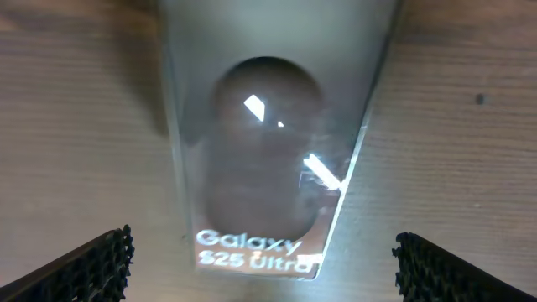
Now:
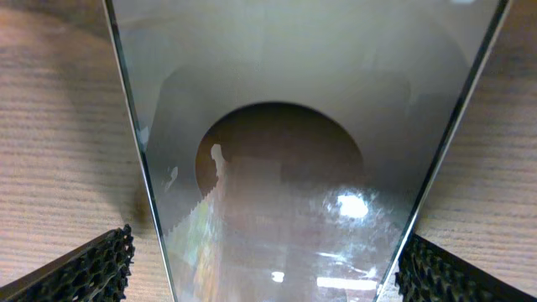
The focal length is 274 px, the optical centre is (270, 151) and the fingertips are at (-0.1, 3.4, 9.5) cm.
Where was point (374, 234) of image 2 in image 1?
[334, 154]
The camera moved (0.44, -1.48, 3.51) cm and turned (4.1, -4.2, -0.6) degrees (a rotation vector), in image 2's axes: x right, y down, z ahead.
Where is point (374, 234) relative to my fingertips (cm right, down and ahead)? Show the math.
In image 1: (334, 154)
Lens distortion: small
Corrected for the turn = (334, 154) rotated by (-4.1, 4.2, 0.6) degrees = (356, 175)
Parallax in y = 175 - 234 = -59 px
Pixels from centre = 175 - 151 = 24 px
Depth = (focal length * move down - pixels from centre * move ahead) / parallax = (274 * (-1.48) - 24 * 3.51) / (-59) = (-405.52 - 84.24) / (-59) = -489.76 / (-59) = 8.3 cm
Right of the camera = (x - centre x) * depth / focal length = (374 - 270) * 8.3 / 274 = 3.2 cm
Down from the camera = (y - centre y) * depth / focal length = (234 - 151) * 8.3 / 274 = 2.5 cm
Offset = (right, down, depth) - fingertips = (3.2, 2.5, 8.3) - (-0.1, 3.4, 9.5) = (3.3, -0.9, -1.2) cm
Between the fingers? maybe
